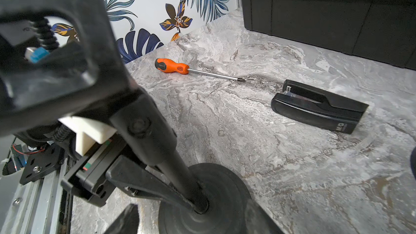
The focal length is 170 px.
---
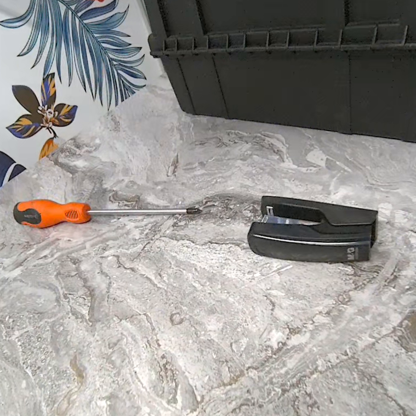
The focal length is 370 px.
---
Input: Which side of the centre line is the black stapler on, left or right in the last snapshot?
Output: right
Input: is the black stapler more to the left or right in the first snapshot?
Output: right
